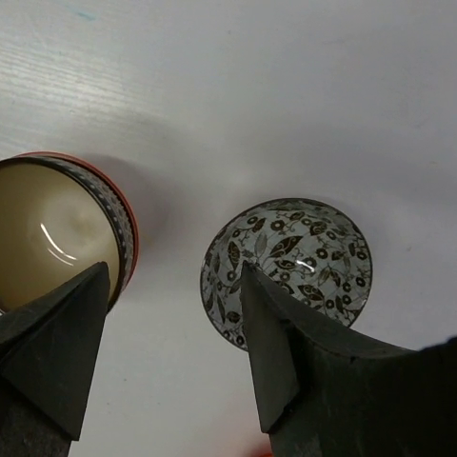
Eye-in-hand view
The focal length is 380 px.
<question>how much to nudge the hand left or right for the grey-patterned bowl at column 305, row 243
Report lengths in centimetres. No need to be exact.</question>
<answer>10 centimetres right</answer>
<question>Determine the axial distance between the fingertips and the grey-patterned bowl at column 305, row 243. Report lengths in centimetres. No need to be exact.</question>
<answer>~10 centimetres</answer>
